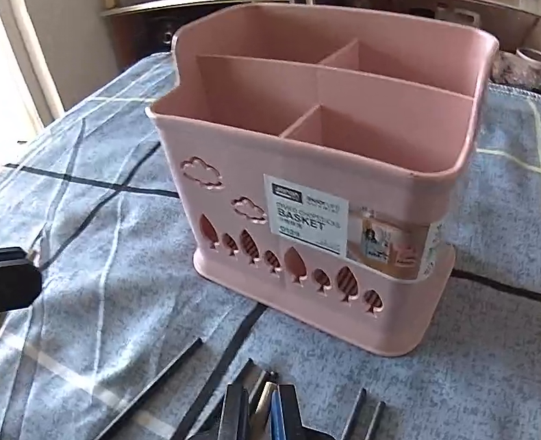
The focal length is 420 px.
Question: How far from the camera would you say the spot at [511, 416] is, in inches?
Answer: 6.4 inches

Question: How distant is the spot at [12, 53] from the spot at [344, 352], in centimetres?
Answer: 141.1 centimetres

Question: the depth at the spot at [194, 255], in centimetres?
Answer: 27.0 centimetres

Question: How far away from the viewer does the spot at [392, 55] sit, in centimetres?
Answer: 20.1 centimetres

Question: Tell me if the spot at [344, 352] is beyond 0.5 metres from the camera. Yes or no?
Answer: no

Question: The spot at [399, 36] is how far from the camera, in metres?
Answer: 0.193 metres

